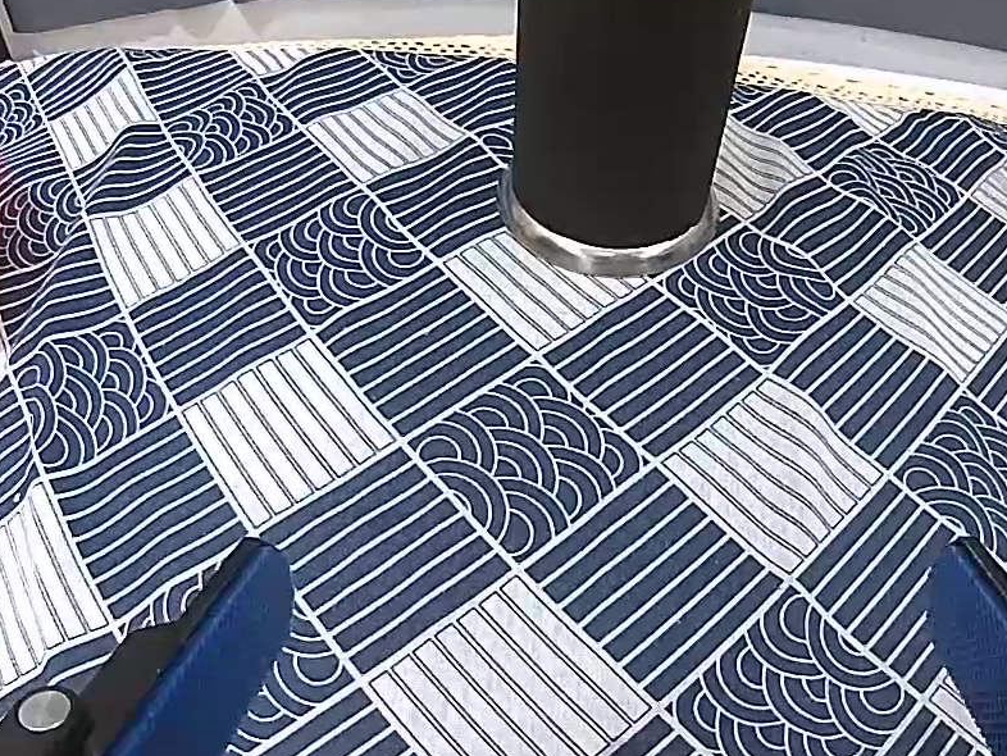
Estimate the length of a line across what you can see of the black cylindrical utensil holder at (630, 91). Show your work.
Real size ≈ 9.8 cm
Opposite edges: (517, 65), (728, 104)
Size in pixels = √((728 − 517)² + (104 − 65)²) = 215 px
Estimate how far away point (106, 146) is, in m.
0.43
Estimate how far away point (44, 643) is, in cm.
23.8
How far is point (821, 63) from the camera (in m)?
0.59
